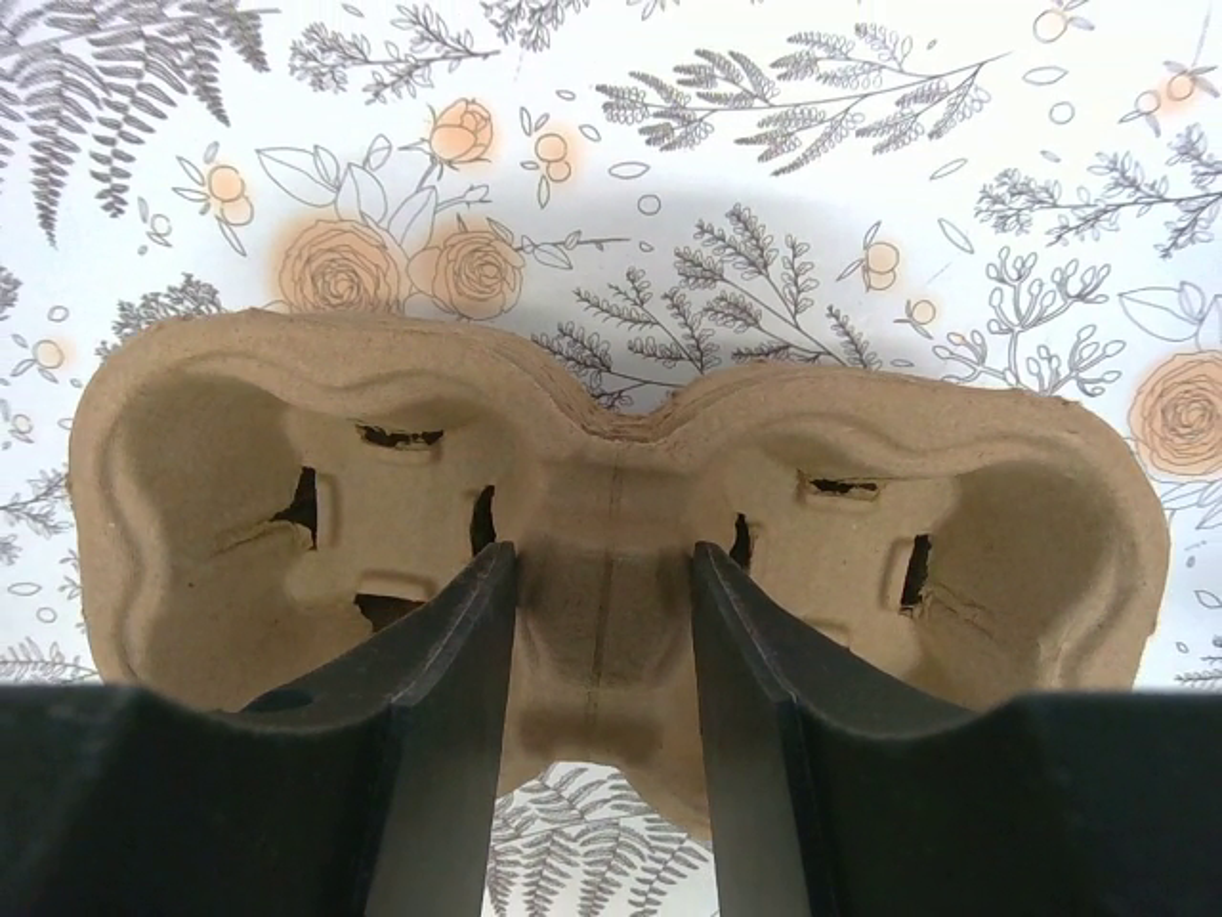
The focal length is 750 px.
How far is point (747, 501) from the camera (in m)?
0.172
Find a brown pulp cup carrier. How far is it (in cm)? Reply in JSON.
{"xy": [965, 533], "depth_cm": 17.2}
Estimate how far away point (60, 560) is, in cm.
25.1
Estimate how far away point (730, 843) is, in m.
0.097
